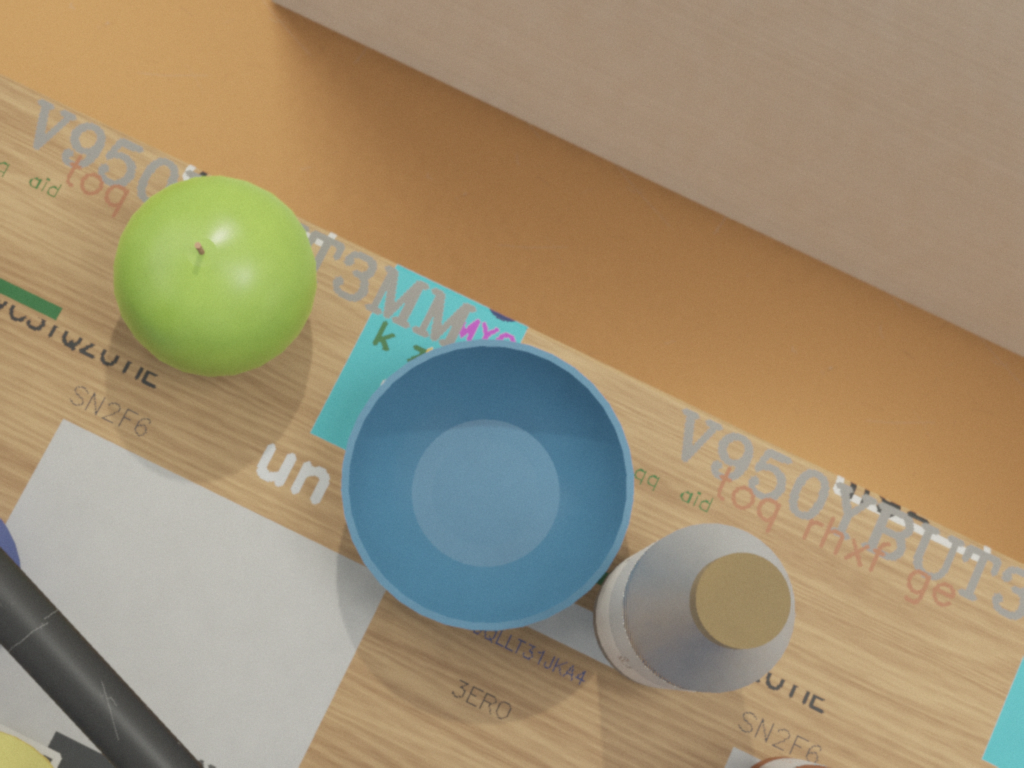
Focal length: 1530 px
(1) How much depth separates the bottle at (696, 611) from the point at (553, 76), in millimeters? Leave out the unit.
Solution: 806
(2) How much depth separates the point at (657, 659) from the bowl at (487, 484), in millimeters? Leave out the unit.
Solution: 141
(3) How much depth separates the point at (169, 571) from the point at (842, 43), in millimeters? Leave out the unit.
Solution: 353
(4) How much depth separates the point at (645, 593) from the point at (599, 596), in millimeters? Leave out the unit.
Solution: 121
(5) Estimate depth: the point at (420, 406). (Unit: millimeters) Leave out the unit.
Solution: 658
